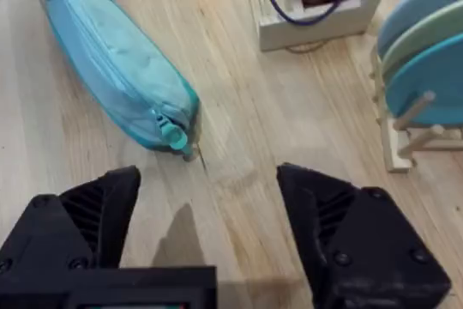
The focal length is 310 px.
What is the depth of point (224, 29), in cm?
35.5
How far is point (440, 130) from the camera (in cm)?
21.7
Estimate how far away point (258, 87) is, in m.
0.328
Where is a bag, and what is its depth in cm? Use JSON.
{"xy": [114, 69], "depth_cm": 25.7}
